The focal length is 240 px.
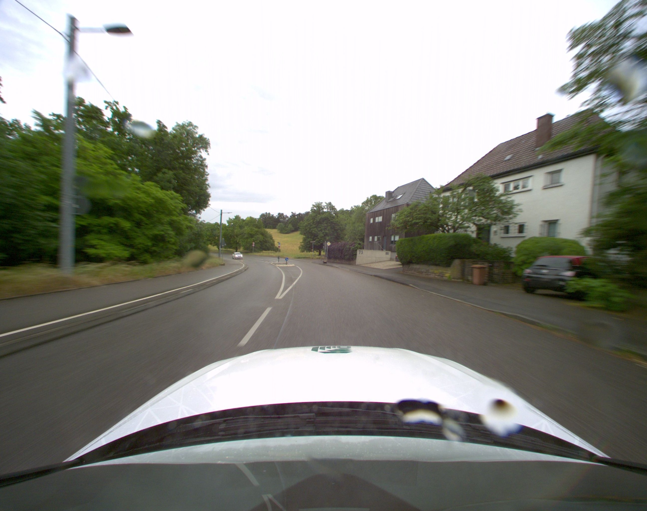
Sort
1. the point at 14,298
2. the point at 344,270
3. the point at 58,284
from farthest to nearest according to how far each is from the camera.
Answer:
the point at 344,270, the point at 58,284, the point at 14,298

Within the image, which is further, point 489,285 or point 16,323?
point 489,285

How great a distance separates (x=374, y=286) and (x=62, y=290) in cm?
1144

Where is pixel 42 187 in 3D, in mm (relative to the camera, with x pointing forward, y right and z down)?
(10392, -12242, -2831)

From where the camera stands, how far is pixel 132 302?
22.6 feet

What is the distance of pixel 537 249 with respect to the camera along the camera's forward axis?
37.3 ft

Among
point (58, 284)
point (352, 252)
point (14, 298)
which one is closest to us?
point (14, 298)

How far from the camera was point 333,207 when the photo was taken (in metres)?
58.4

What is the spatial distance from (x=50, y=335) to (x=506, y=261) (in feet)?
52.3

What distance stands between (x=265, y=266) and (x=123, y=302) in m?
24.2

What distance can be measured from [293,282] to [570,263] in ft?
37.2

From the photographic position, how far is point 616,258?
5.98 metres

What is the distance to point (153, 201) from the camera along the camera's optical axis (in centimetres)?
1337

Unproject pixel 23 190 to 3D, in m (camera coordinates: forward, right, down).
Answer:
(9.48, -11.93, -2.46)

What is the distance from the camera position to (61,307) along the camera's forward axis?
5.94 m

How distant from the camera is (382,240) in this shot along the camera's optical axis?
34.7 meters

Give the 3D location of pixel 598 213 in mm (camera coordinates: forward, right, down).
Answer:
(6130, 6846, -1012)

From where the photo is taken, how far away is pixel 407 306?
7272 millimetres

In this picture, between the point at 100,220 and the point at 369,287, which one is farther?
the point at 100,220

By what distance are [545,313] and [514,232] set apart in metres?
12.6

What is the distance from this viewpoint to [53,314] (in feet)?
17.4

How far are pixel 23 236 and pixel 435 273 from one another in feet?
61.4
